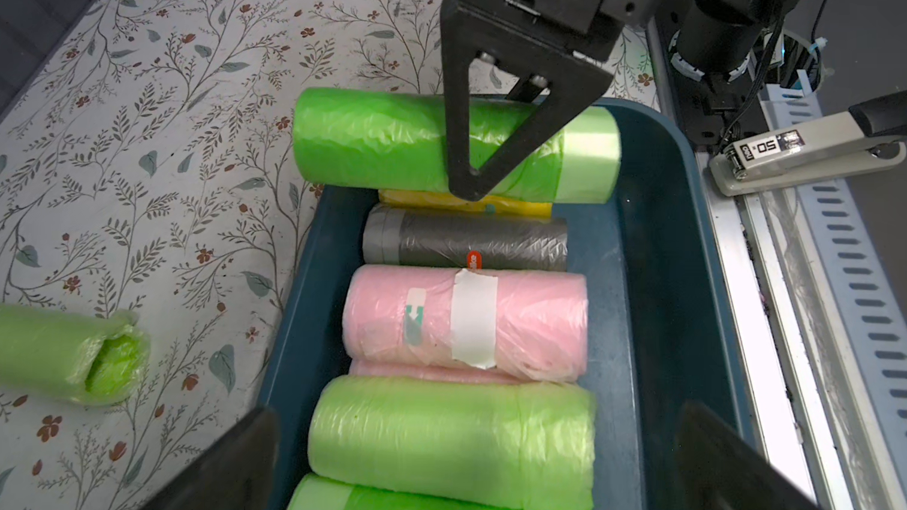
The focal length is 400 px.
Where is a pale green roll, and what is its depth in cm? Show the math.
Pixel: (29, 351)
Edges: (26, 392), (33, 307)
Size in pixels = √((33 - 26)² + (392 - 307)²) = 85 px
Real size ≈ 5.5 cm
Distance from the camera = focal length · real size / size in pixels = 400 · 5.5 / 85 = 25.9 cm
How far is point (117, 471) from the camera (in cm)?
26.9
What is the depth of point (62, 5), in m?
0.53
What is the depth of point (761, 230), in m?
0.31
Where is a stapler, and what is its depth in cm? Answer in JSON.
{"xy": [820, 142], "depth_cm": 29.2}
